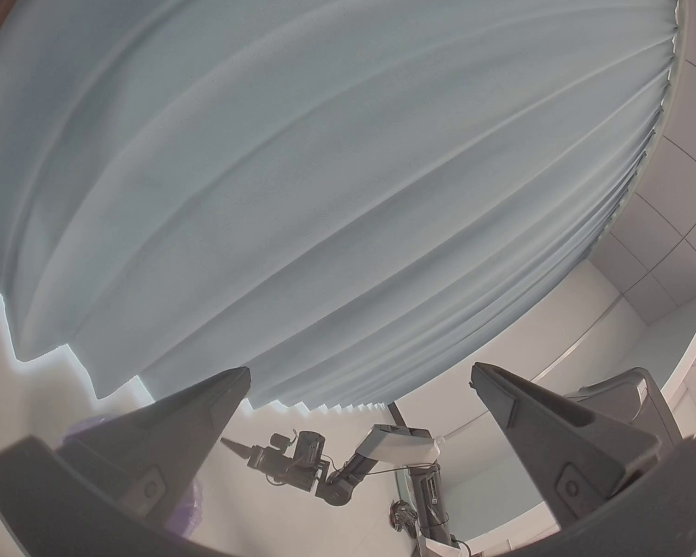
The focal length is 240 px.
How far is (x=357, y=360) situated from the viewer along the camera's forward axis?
80.2cm

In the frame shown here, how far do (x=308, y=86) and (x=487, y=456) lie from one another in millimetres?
2878

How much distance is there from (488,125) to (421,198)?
15.8 cm

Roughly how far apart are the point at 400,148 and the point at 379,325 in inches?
17.31

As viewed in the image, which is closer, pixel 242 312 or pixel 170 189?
pixel 170 189

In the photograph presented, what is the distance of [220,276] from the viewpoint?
28.8cm

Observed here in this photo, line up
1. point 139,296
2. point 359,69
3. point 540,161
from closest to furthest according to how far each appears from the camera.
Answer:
point 359,69, point 139,296, point 540,161

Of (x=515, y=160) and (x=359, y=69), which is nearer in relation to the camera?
(x=359, y=69)

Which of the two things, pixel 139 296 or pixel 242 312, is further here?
pixel 242 312

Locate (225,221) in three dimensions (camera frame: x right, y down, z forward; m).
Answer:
(-0.149, -0.066, 0.267)

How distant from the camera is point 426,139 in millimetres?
252

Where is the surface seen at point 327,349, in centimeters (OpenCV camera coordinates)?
(-5.3, 18.2, 60.4)

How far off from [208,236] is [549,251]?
127.5cm

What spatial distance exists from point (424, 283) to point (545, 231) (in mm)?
540

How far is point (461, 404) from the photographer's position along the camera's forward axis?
2.10 m

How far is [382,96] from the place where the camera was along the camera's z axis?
23.6 centimetres

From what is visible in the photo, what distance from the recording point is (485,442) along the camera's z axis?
1.88m

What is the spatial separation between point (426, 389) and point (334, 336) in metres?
2.11

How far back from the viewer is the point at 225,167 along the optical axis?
0.24m

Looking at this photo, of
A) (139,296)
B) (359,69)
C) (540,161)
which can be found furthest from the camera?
(540,161)

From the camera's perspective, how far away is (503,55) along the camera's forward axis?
21.0 cm

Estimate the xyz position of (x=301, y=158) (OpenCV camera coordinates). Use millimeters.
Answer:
(-55, -138, 254)

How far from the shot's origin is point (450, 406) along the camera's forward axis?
2.13m
